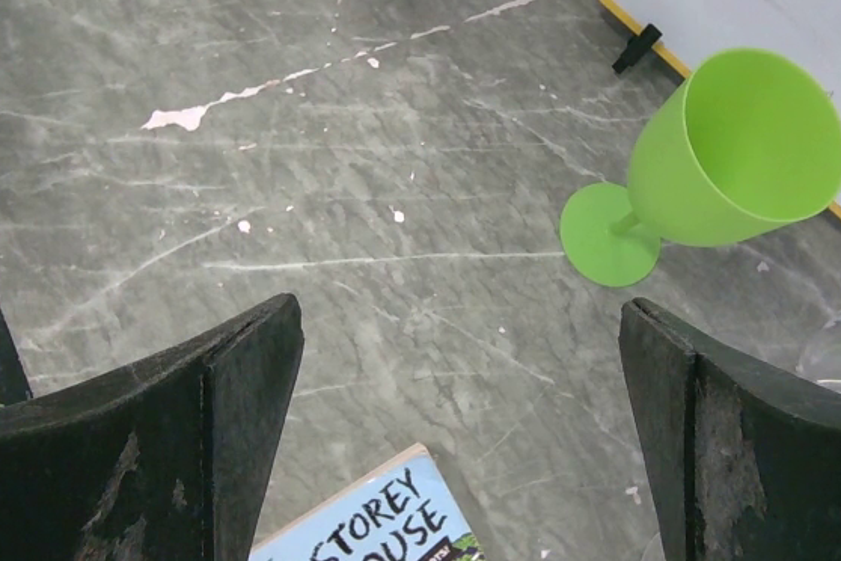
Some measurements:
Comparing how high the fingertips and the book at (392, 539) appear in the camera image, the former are higher.
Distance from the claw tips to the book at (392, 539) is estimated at 22.2 cm.
